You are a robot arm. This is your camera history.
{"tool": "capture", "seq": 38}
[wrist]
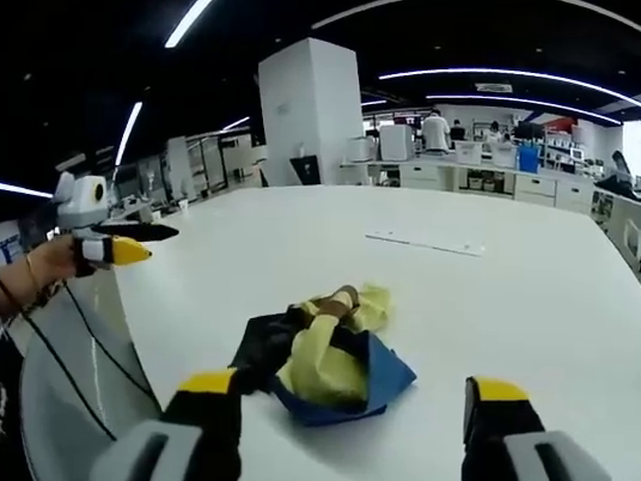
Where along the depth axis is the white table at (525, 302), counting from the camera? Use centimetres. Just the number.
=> 29.5
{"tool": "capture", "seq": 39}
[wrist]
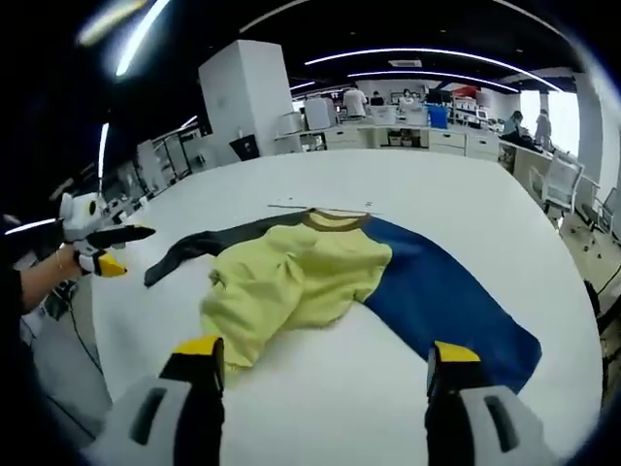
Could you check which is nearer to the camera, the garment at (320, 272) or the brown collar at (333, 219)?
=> garment
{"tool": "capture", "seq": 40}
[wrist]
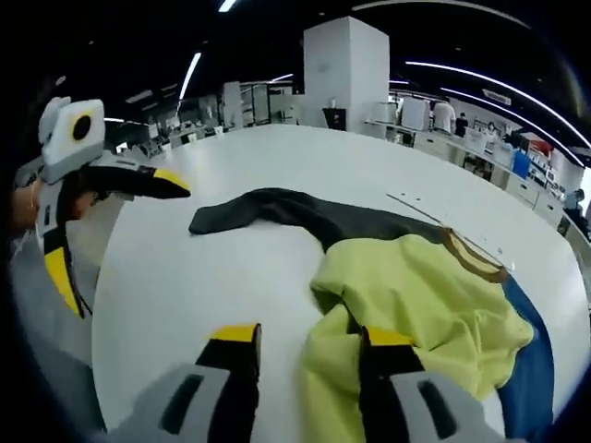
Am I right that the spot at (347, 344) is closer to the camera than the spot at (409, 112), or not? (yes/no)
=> yes
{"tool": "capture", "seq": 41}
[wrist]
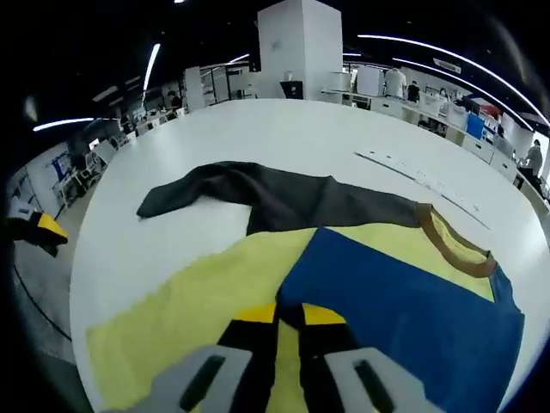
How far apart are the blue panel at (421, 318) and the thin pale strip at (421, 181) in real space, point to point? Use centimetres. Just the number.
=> 23.8
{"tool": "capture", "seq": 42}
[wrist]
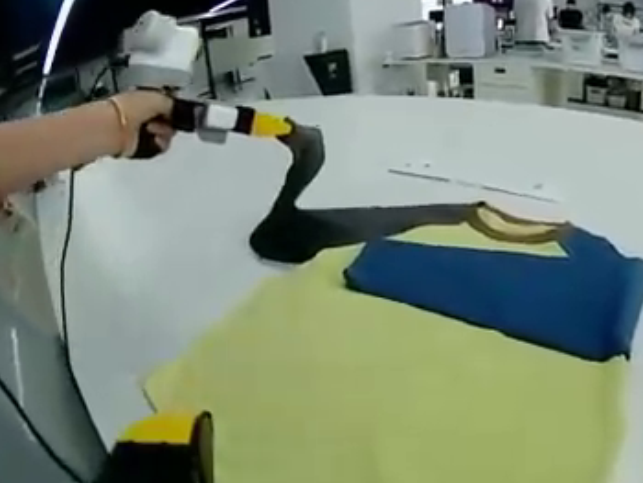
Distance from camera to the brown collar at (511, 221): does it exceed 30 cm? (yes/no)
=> yes
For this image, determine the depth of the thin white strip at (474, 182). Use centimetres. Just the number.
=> 55.1
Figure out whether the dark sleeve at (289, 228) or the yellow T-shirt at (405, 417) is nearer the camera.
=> yellow T-shirt
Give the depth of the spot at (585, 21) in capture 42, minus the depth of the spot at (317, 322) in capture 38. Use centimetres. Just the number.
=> 432.5
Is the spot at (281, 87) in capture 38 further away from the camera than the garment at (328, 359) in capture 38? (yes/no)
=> yes
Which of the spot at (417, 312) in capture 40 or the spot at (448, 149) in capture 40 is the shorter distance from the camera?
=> spot at (417, 312) in capture 40
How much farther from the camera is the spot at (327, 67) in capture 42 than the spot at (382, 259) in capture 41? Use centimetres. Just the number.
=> 258.8
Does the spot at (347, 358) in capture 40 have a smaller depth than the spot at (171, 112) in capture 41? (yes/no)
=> yes
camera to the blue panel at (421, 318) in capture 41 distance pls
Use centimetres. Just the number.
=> 9.3
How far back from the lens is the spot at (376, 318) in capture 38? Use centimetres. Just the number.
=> 31.2
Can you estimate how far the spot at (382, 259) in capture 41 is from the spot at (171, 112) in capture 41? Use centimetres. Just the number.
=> 572.4
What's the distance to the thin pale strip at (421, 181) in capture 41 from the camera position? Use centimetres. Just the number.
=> 23.7
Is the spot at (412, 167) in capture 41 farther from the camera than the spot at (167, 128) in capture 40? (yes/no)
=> no
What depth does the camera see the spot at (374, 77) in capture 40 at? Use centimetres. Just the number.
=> 197.7
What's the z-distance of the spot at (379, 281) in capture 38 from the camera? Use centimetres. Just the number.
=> 43.2
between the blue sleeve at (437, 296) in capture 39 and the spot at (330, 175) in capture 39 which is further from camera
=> spot at (330, 175) in capture 39
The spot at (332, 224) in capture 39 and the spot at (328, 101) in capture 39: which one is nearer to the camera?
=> spot at (332, 224) in capture 39
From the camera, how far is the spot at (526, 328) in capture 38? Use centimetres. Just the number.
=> 24.7
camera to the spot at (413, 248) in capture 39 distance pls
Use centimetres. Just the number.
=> 27.9
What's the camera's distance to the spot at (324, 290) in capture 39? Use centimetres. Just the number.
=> 24.5
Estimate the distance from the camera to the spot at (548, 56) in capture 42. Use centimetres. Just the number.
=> 209.4
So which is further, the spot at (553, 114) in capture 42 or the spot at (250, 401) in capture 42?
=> spot at (553, 114) in capture 42
